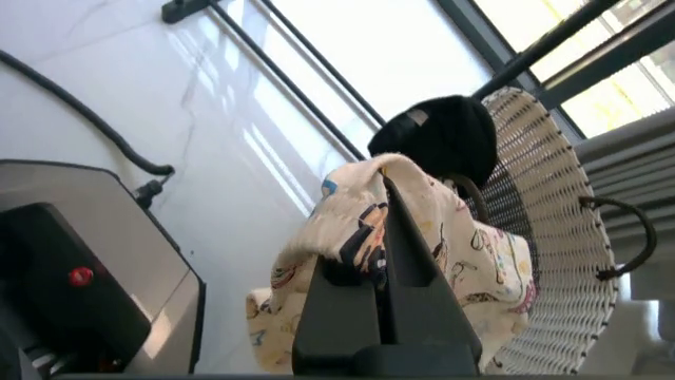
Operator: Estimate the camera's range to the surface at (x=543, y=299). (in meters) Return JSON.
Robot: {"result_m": 0.676}
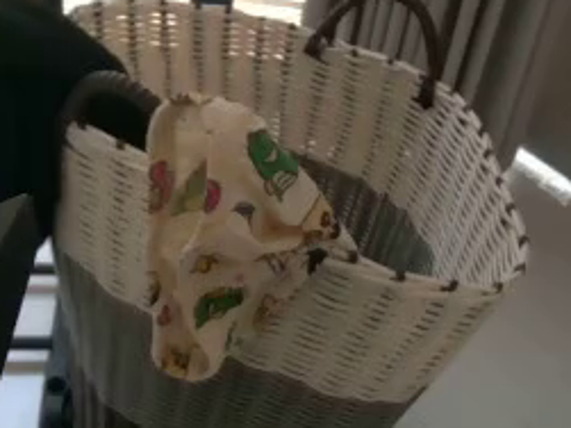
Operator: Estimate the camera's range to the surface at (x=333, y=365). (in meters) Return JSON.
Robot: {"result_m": 0.564}
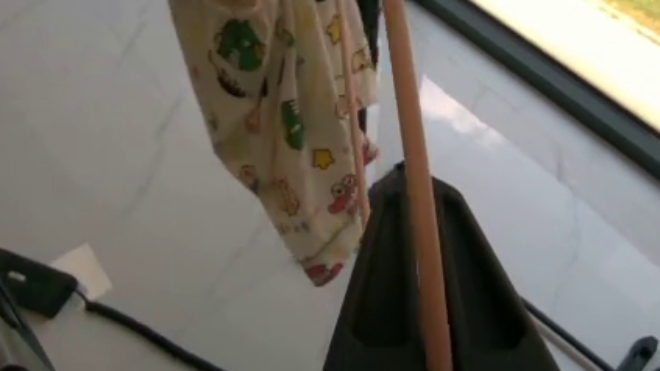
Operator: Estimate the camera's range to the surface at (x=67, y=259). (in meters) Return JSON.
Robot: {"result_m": 1.011}
